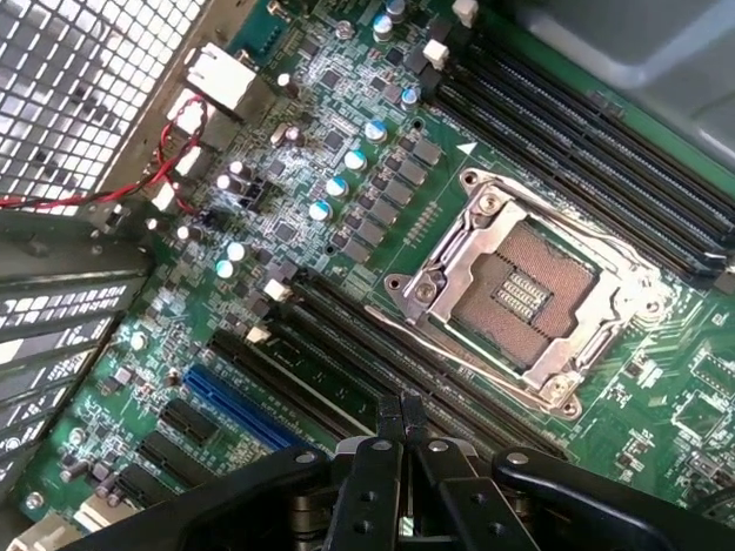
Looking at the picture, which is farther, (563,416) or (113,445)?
(113,445)

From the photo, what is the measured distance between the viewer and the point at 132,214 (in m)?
0.20

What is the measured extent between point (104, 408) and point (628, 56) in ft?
0.90

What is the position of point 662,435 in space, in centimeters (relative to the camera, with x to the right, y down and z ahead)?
(12.7, 6.9, 19.7)

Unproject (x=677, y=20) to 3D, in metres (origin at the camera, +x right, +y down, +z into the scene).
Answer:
(0.096, -0.079, 0.142)

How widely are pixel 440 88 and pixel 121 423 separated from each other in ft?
0.70

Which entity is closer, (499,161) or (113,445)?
(499,161)

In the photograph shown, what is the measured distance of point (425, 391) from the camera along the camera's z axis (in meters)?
0.20

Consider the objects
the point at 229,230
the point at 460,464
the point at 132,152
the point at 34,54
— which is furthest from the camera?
the point at 229,230

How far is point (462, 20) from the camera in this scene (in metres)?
0.18

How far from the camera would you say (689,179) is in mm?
187

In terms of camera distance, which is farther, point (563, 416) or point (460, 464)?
point (563, 416)

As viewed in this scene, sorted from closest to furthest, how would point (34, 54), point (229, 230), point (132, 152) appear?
point (34, 54), point (132, 152), point (229, 230)

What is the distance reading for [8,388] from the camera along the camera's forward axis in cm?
17.4

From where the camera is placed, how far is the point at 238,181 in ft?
0.67

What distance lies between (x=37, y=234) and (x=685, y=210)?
0.813ft

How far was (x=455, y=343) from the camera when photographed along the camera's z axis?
0.660ft

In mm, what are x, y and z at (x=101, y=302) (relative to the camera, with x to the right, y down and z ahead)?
(-111, 11, 192)

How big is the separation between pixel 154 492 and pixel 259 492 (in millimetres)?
160

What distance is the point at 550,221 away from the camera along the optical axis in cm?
19.6

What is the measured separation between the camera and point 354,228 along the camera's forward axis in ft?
0.67

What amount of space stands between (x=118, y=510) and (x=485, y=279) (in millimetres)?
200

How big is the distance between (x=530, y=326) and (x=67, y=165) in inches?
7.39
